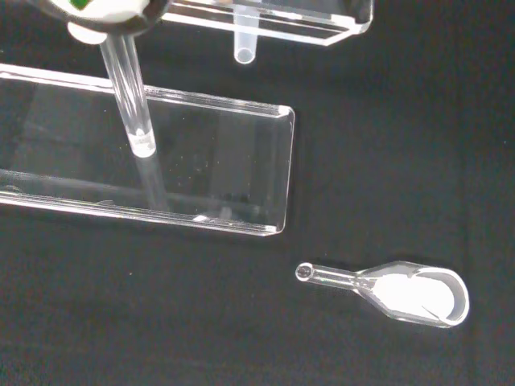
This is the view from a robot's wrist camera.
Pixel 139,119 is 50 millimeters above the work surface.
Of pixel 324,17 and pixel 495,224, pixel 324,17 is higher.
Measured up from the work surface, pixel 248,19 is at 177 millimeters.
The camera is 305 millimeters above the work surface.
